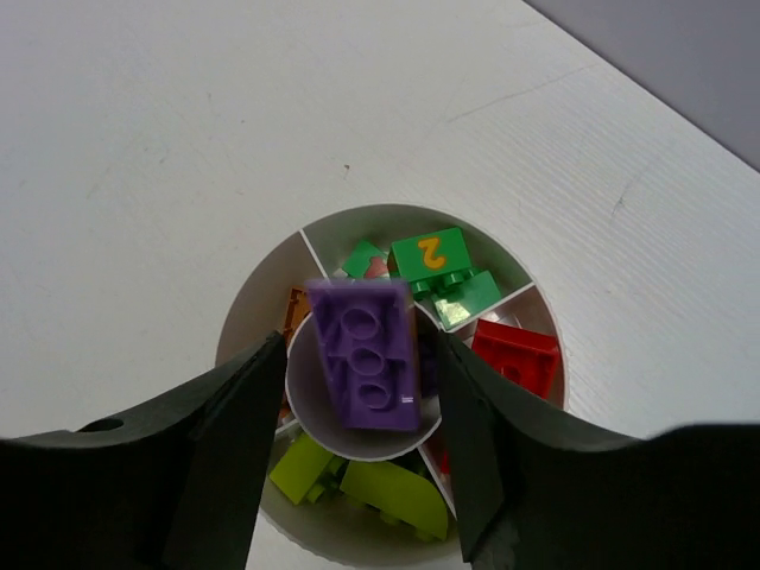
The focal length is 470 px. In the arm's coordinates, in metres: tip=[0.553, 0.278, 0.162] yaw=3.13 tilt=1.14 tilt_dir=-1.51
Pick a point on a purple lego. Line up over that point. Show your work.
Purple lego: pixel (362, 317)
Where the gripper would land: (360, 343)
Offset right in the image: about 0.002 m
Offset up in the image: about 0.008 m
Image right, in the arm's axes = (cos(yaw), sin(yaw)) = (cos(3.13), sin(3.13)) = (-1.000, 0.012)
Image up, in the arm's axes = (-sin(yaw), cos(yaw)) = (-0.012, -1.000)
Move = offset right * image right + offset up * image up = 0.002 * (-1.000, 0.012) + 0.008 * (-0.012, -1.000) = (-0.002, -0.008) m
Target = tip + move = (0.553, 0.278) + (-0.002, -0.008) = (0.551, 0.270) m
Length of the move = sqrt((-0.002)^2 + (-0.008)^2) = 0.008 m
Lined up before moving (within 0.02 m)? 0.008 < 0.02, so yes
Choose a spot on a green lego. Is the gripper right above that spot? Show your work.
Green lego: pixel (397, 492)
Where the gripper would land: (360, 343)
Offset right in the image: about 0.006 m
Offset up in the image: about -0.053 m
Image right, in the arm's axes = (cos(yaw), sin(yaw)) = (cos(3.13), sin(3.13)) = (-1.000, 0.012)
Image up, in the arm's axes = (-sin(yaw), cos(yaw)) = (-0.012, -1.000)
Move = offset right * image right + offset up * image up = 0.006 * (-1.000, 0.012) + (-0.053) * (-0.012, -1.000) = (-0.005, 0.053) m
Target = tip + move = (0.553, 0.278) + (-0.005, 0.053) = (0.548, 0.331) m
Length of the move = sqrt((-0.005)^2 + 0.053^2) = 0.053 m
Lined up (within 0.02 m)? 0.053 >= 0.02, so no
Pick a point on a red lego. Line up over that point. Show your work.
Red lego: pixel (524, 355)
Where the gripper would land: (360, 343)
Offset right in the image: about 0.056 m
Offset up in the image: about 0.001 m
Image right, in the arm's axes = (cos(yaw), sin(yaw)) = (cos(3.13), sin(3.13)) = (-1.000, 0.012)
Image up, in the arm's axes = (-sin(yaw), cos(yaw)) = (-0.012, -1.000)
Move = offset right * image right + offset up * image up = 0.056 * (-1.000, 0.012) + 0.001 * (-0.012, -1.000) = (-0.056, 0.000) m
Target = tip + move = (0.553, 0.278) + (-0.056, 0.000) = (0.497, 0.278) m
Length of the move = sqrt((-0.056)^2 + 0.000^2) = 0.056 m
Lined up before moving (within 0.02 m)? 0.056 >= 0.02, so no
